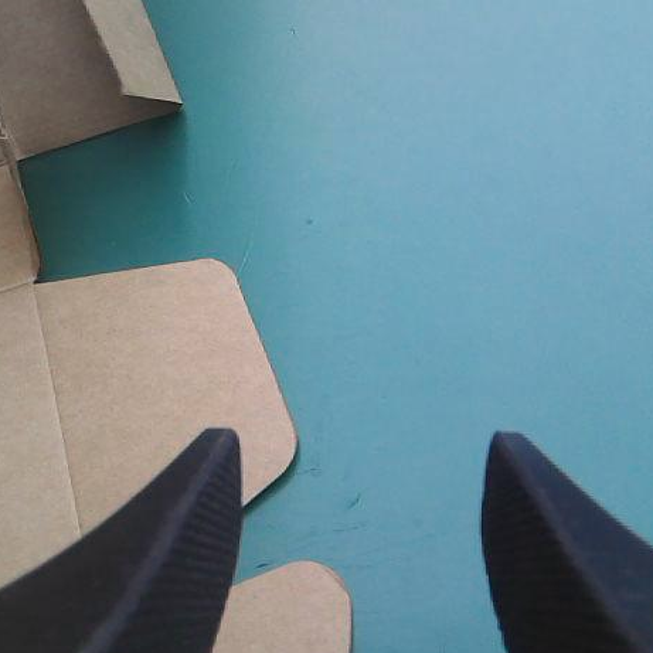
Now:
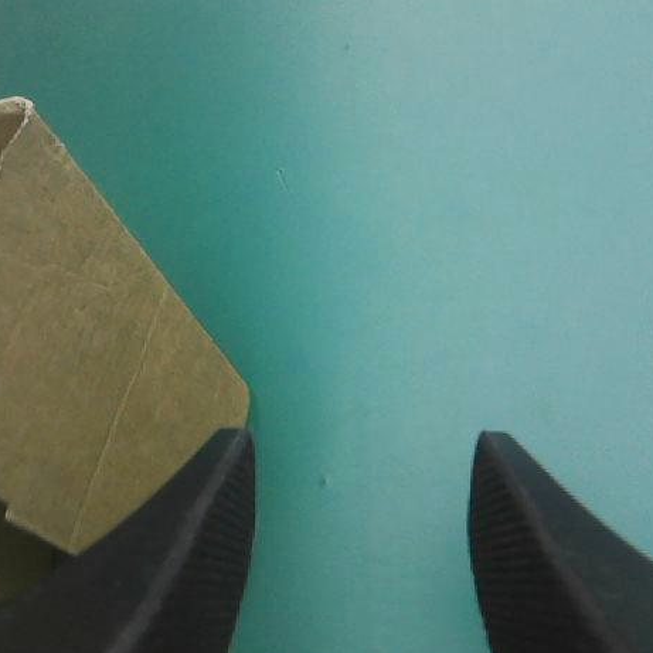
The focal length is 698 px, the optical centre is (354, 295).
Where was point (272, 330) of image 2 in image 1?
[281, 124]
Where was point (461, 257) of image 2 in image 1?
[443, 86]
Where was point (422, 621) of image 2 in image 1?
[397, 307]
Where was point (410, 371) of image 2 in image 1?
[397, 153]
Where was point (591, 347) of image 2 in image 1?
[542, 142]
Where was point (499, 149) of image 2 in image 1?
[476, 26]
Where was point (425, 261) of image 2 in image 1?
[414, 87]
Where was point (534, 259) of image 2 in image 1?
[501, 90]
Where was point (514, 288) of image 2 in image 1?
[484, 106]
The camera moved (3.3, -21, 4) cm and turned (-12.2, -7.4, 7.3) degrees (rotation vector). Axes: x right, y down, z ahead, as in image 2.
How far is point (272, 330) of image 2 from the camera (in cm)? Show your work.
Same point in image 1: (281, 124)
Lens distortion: small
With the camera's turn undone = (281, 124) rotated by (12.2, 7.4, -7.3) degrees = (337, -37)
Shift in y = -37 − 330 = -367 px
Pixels from centre = -37 − 295 = -332 px
Depth = (focal length × move down − pixels from centre × move ahead) ÷ shift = (698 × (-21) − (-332) × 4) ÷ (-367) = (-14658 − (-1328)) ÷ (-367) = -13330 ÷ (-367) = 36.3 cm
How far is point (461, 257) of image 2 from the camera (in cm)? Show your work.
Same point in image 1: (443, 86)
Lens distortion: small
With the camera's turn undone = (443, 86) rotated by (12.2, 7.4, -7.3) degrees = (509, -115)
Shift in y = -115 − 257 = -372 px
Pixels from centre = -115 − 295 = -410 px
Depth = (focal length × move down − pixels from centre × move ahead) ÷ shift = (698 × (-21) − (-410) × 4) ÷ (-372) = (-14658 − (-1640)) ÷ (-372) = -13018 ÷ (-372) = 35.0 cm
